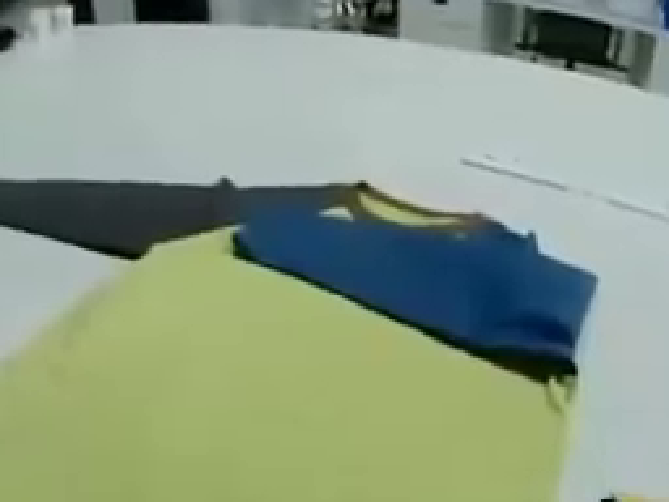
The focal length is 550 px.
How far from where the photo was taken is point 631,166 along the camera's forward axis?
65.1 centimetres

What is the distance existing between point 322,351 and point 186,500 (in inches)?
5.39

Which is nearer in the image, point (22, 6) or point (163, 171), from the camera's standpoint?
point (163, 171)

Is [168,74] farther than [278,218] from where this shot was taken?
Yes

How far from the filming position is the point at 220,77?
91.8 cm

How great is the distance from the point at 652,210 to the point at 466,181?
0.720 ft

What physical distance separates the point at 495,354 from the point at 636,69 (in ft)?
8.97

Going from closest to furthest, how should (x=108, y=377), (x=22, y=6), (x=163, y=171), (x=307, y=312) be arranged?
(x=108, y=377), (x=307, y=312), (x=163, y=171), (x=22, y=6)

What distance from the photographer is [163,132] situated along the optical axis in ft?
2.30

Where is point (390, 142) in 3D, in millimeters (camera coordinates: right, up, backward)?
(70, 133, -670)

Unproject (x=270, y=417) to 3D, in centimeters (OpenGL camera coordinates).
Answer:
(-3.7, -9.7, -31.3)

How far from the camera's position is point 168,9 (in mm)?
2627

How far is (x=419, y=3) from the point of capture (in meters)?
2.34

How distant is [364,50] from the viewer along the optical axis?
3.541 ft

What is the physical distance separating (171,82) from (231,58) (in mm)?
178

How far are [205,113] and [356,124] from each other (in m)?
0.22

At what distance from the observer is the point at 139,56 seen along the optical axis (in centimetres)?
109.0

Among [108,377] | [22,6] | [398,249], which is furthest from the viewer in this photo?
[22,6]

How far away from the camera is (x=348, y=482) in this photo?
277 mm

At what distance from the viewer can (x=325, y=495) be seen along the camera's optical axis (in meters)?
0.27

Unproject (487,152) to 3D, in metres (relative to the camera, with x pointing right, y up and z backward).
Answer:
(0.188, 0.120, -0.653)

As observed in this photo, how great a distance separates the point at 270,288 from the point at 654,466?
0.30 metres

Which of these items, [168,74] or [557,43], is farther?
[557,43]
